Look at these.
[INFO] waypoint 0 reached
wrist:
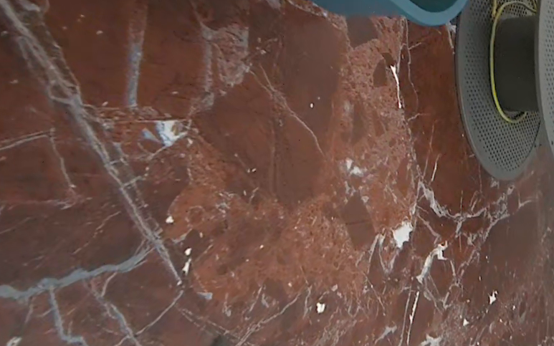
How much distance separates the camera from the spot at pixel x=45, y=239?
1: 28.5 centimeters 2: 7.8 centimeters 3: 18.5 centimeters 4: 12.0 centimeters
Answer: 3
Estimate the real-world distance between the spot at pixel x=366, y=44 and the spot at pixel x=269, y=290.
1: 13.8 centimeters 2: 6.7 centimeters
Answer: 1
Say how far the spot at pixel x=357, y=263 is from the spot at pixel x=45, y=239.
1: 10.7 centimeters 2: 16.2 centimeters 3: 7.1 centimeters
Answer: 2
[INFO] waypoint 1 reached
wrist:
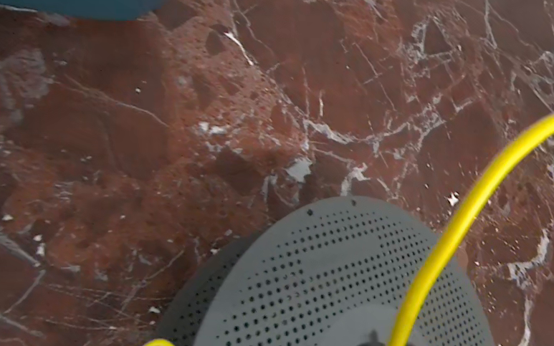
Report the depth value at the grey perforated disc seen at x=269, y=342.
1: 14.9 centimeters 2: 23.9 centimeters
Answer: 2
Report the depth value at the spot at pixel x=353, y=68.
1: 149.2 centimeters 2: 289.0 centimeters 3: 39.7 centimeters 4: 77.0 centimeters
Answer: 3
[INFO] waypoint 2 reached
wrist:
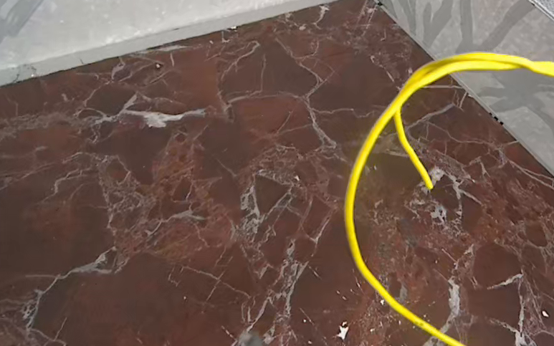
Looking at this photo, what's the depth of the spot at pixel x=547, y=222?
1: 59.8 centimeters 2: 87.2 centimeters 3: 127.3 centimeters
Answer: 1
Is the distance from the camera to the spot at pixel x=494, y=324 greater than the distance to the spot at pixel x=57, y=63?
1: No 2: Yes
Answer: 1
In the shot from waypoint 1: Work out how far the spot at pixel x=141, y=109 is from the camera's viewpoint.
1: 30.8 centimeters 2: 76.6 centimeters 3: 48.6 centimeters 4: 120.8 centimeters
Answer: 1
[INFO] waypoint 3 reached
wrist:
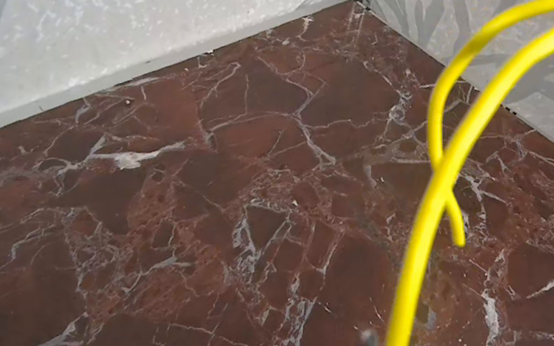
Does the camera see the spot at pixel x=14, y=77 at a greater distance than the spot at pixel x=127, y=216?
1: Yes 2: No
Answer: 1
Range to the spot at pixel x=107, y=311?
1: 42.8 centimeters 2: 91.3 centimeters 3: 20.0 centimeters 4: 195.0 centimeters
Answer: 1
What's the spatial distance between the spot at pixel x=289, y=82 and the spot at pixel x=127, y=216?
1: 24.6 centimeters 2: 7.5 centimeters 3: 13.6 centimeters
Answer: 1
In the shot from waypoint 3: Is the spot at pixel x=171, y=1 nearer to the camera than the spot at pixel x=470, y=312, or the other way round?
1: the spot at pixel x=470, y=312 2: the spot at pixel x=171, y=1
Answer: 1
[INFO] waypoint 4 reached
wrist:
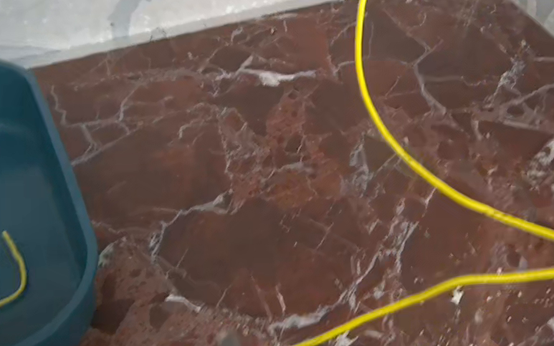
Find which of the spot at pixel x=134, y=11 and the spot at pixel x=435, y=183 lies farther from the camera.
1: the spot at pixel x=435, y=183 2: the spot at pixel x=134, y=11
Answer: 2
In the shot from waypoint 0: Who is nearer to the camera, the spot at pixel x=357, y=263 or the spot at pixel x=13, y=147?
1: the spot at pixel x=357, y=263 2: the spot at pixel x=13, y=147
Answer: 2
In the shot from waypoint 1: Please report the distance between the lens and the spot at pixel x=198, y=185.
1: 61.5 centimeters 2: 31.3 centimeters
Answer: 2
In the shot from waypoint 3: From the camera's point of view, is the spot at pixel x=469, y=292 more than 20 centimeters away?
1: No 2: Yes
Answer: 2
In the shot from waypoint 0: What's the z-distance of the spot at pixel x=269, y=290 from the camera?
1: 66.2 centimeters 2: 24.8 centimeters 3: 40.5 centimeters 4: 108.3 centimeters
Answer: 2
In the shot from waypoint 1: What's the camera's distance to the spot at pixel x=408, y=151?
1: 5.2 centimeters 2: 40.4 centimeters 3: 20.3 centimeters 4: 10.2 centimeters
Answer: 2
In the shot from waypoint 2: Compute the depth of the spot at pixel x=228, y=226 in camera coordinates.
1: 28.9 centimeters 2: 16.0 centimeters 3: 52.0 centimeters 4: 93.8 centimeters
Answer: 3
